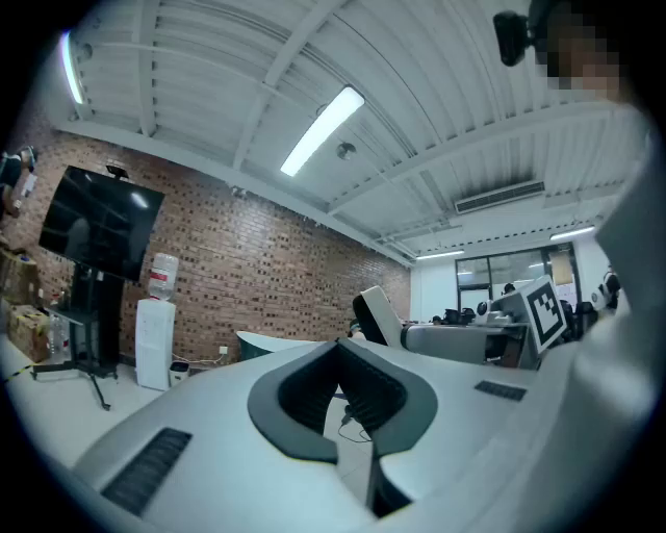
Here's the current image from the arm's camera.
The depth of the eraser at pixel (375, 313) is 0.5 ft.
Seen from the camera, the surface at (372, 305) lies at a depth of 0.5 ft.
As the crow flies, the surface at (257, 220) to the surface at (468, 227) is 10.2 ft.
The photo places the surface at (273, 153) at a depth of 4.7 ft.
In the real scene, the surface at (273, 153) and the eraser at pixel (375, 313) are separated by 6.4 ft, point to point.
In this image, the depth of the surface at (363, 223) is roughly 8.4 ft.
In this image, the depth of the surface at (229, 174) is roughly 4.6 ft.
From the lens, the surface at (284, 230) is about 5.6 ft away.
